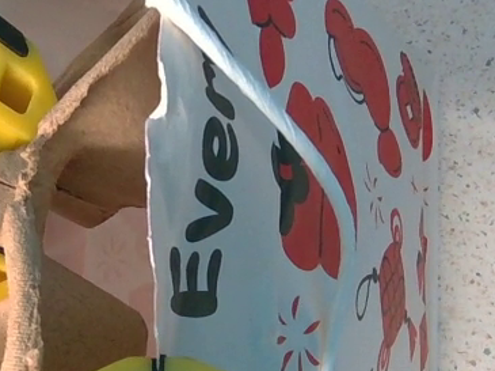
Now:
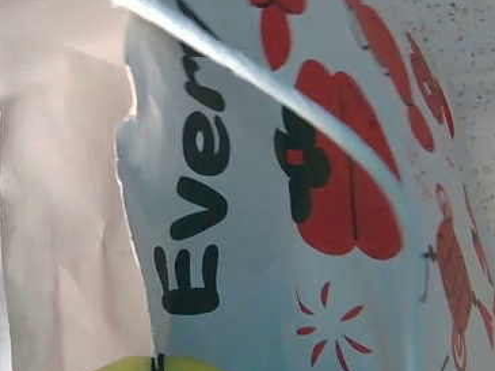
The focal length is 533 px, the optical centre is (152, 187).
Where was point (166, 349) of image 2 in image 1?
on the gripper
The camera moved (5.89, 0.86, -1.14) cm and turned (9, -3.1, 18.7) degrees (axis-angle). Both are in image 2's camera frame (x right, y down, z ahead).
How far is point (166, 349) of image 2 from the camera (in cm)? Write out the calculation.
Match in image 1: it moves with the camera, so can't triangulate
Estimated depth ≈ 9.0 cm
